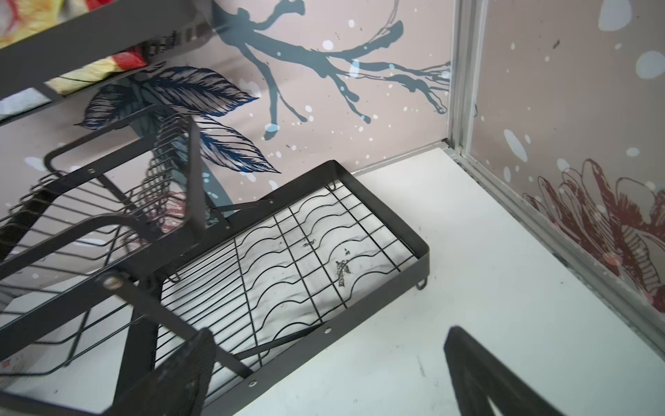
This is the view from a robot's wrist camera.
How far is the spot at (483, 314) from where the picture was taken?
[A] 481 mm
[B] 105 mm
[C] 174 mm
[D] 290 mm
D
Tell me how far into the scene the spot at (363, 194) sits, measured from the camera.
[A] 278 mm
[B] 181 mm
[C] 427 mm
C
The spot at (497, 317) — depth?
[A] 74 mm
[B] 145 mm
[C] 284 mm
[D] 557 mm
C
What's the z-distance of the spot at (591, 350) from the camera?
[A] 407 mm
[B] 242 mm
B
